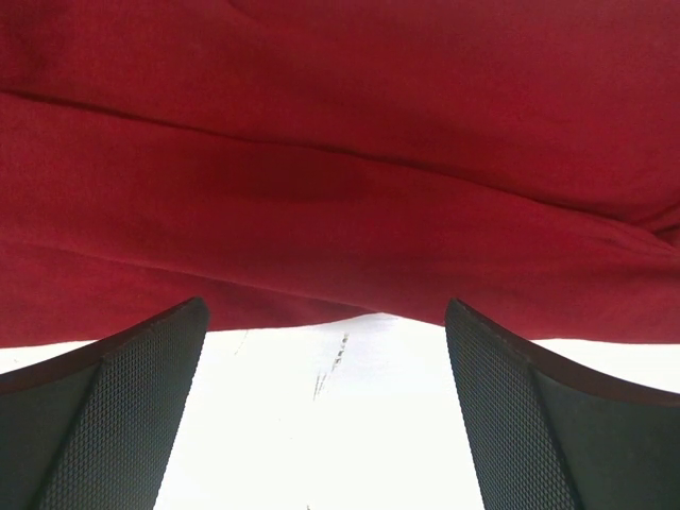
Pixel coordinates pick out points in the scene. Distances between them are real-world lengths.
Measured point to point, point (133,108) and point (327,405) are 183 millimeters apart.
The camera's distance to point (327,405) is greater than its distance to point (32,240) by 77 millimeters.
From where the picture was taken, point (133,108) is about 165 millimeters away.
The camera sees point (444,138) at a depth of 187 millimeters.
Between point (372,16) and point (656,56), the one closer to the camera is point (372,16).
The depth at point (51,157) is 164 millimeters.
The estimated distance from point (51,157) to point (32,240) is 35 millimeters.
